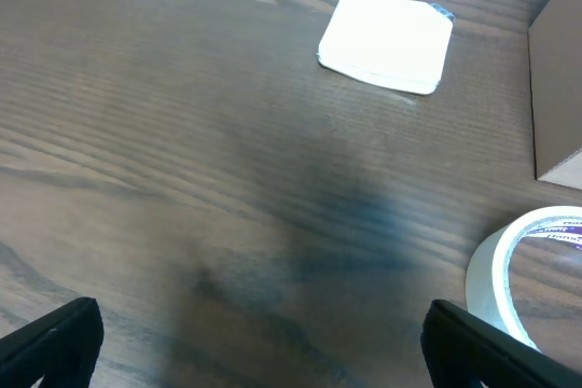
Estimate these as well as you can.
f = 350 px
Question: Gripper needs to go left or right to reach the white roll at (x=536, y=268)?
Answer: My answer: right.

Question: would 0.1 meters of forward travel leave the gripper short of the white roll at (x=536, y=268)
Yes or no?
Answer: no

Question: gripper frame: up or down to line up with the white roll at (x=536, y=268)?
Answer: Move down.

